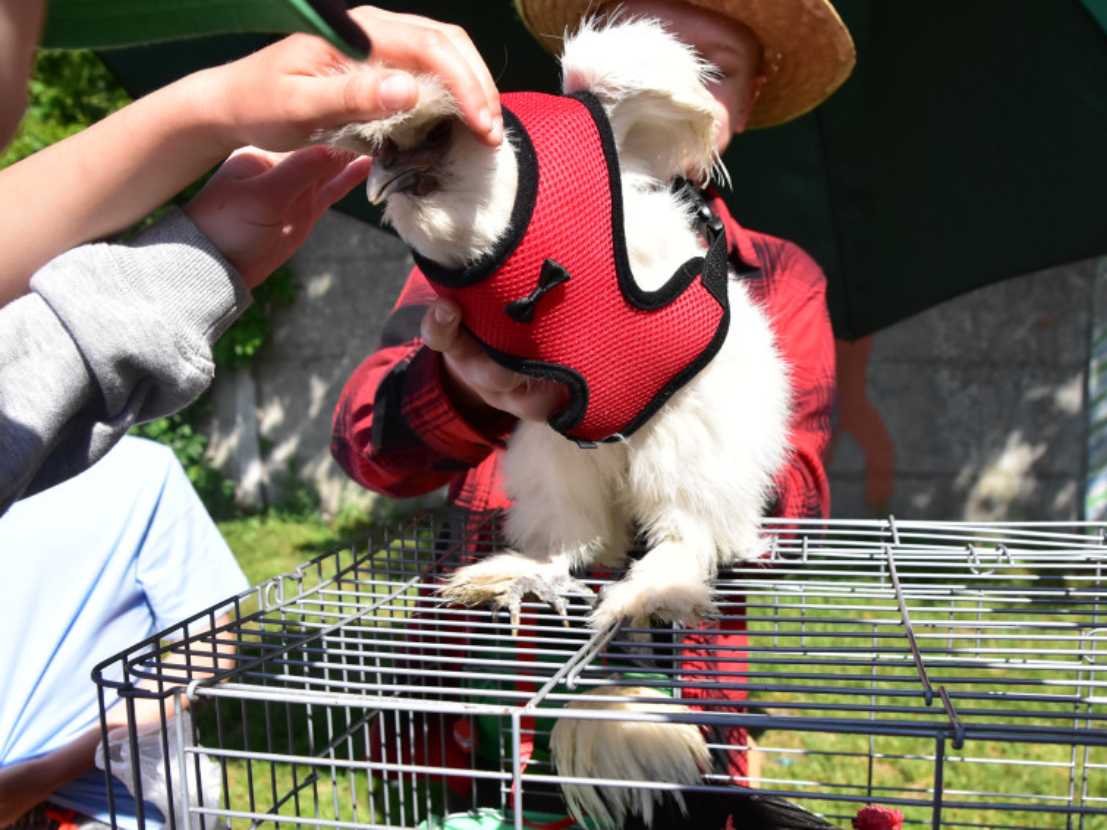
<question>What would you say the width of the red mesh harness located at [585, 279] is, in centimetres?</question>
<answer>16.8 centimetres</answer>
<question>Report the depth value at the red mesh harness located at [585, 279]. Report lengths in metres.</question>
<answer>0.487 metres</answer>
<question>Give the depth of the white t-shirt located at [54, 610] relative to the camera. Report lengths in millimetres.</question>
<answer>763 millimetres</answer>
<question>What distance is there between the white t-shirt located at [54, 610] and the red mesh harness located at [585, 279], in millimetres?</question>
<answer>511 millimetres</answer>
